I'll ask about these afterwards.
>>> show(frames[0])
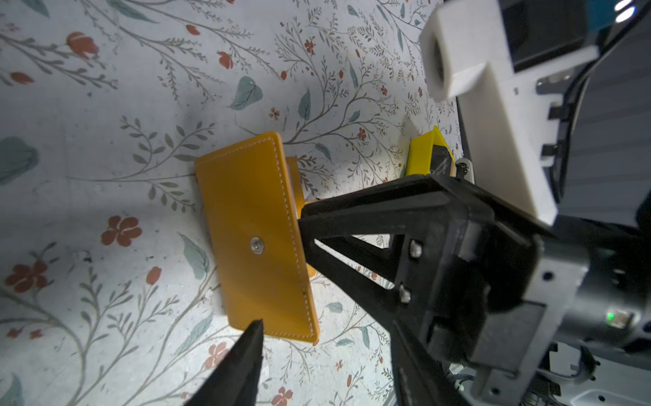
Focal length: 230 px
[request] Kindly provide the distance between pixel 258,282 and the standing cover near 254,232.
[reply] 2.9 centimetres
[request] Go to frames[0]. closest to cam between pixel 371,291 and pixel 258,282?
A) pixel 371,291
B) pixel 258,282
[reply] A
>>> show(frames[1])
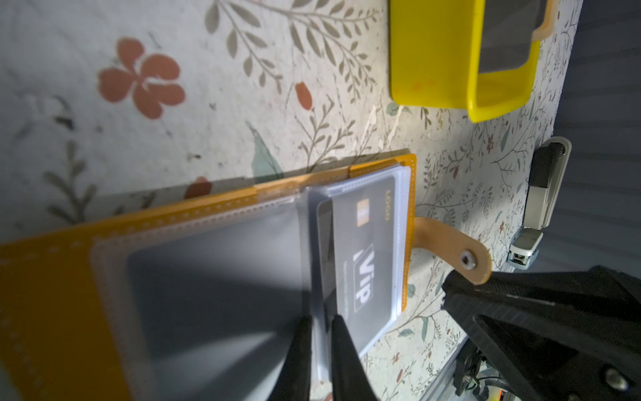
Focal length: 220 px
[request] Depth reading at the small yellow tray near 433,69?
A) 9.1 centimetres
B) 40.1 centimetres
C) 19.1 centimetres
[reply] A
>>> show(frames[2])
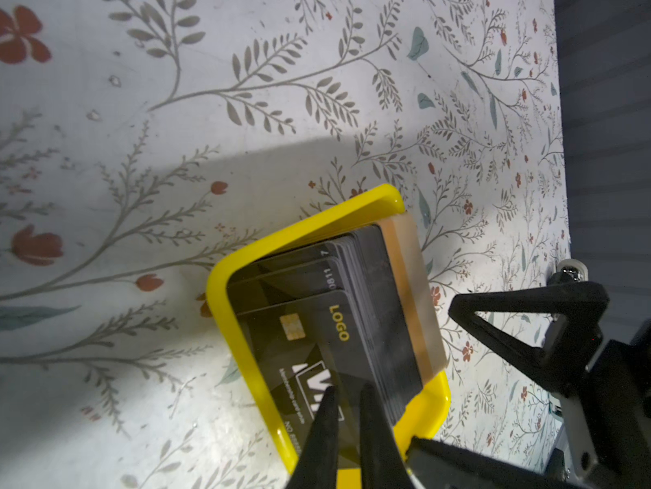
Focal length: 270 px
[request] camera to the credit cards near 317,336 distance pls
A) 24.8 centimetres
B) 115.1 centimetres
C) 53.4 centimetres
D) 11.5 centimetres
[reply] D
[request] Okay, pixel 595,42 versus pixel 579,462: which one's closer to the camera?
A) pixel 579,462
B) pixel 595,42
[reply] A
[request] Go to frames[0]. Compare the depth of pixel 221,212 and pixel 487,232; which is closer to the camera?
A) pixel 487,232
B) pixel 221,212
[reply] A
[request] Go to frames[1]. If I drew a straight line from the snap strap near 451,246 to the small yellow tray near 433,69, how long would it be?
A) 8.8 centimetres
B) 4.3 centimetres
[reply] A
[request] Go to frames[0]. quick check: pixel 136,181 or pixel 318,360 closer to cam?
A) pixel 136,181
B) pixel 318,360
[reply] A
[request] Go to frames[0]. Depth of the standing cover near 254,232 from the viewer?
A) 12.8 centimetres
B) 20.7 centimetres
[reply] A
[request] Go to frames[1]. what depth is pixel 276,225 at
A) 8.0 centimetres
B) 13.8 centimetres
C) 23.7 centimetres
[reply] A
